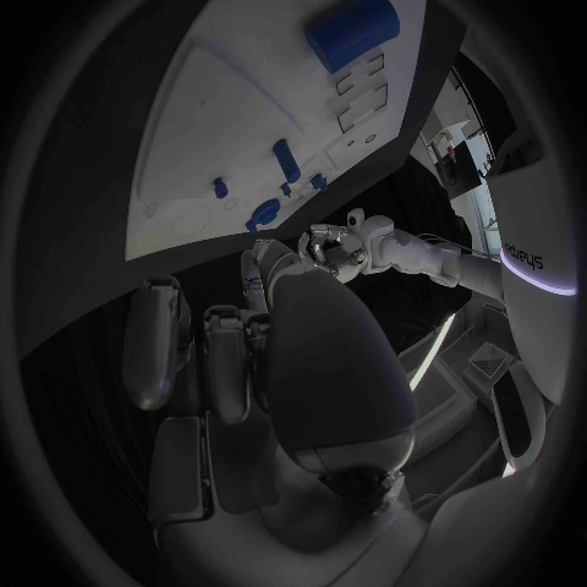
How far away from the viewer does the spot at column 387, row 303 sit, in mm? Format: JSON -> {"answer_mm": 1120}
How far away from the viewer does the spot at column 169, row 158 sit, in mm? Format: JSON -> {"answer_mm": 86}
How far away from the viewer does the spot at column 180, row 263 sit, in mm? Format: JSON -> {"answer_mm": 281}
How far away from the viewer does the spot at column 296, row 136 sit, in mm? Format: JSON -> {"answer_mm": 147}
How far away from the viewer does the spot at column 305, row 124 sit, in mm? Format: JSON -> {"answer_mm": 149}
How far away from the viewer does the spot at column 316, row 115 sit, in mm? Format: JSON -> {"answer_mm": 143}
